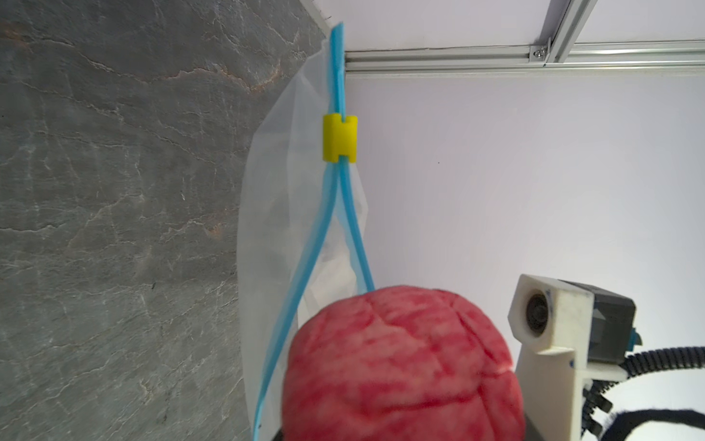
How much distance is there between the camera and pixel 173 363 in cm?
31.4

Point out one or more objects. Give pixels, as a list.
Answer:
- zipper (303,274)
- yellow slider (340,137)

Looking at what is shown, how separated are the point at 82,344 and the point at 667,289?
79.2 cm

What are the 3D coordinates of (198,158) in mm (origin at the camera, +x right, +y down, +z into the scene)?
(-140, -53, 331)

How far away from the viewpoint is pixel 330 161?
0.369 feet

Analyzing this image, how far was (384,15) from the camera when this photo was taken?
561mm

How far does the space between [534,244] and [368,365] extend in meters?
0.623

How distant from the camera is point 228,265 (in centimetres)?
37.4

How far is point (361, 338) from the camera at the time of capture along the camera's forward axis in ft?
0.230

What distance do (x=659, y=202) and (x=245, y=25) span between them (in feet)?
2.282

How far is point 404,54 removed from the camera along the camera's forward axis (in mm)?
650

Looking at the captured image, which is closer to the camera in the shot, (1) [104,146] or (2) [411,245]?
(1) [104,146]

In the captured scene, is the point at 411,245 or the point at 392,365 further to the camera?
the point at 411,245

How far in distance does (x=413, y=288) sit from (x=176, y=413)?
33.2 cm

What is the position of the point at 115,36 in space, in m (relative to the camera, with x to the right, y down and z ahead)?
(-0.162, -0.119, 0.260)

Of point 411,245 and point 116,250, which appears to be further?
point 411,245

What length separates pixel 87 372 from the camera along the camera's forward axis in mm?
250

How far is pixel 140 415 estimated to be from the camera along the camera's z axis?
11.27 inches
